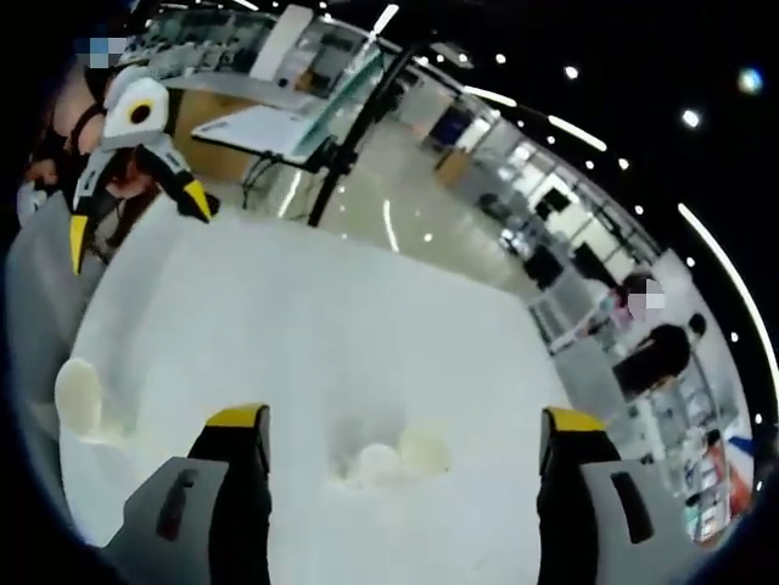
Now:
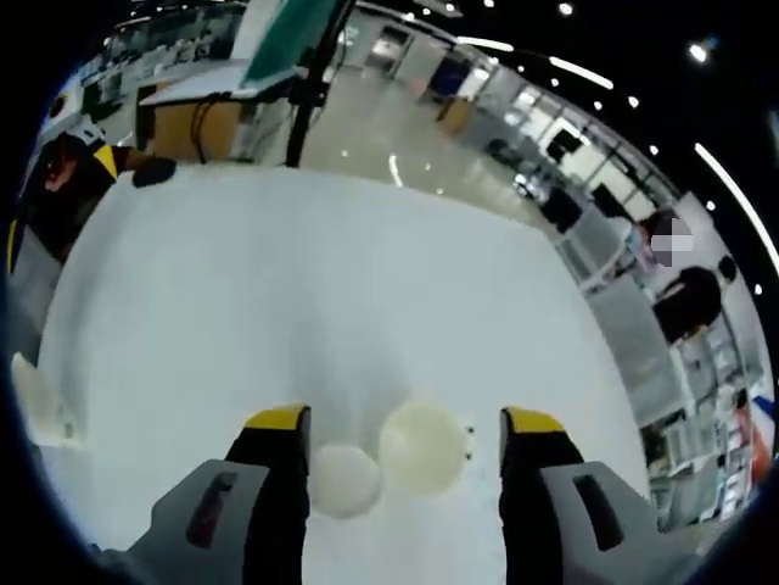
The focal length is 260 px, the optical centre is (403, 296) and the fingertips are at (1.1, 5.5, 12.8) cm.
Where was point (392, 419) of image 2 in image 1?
[391, 443]
